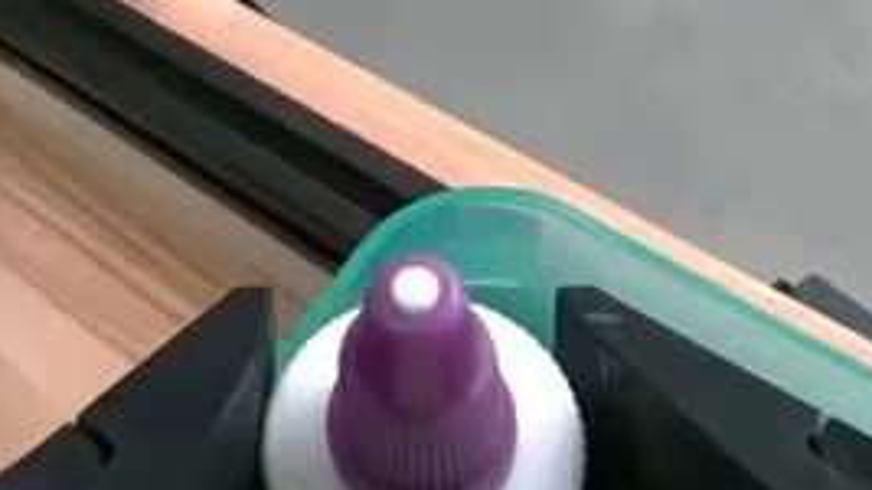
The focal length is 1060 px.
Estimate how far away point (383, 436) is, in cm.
7.8
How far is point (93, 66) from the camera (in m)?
0.236
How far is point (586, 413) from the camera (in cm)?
9.2
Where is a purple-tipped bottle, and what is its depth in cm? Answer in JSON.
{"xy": [419, 403], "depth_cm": 7.6}
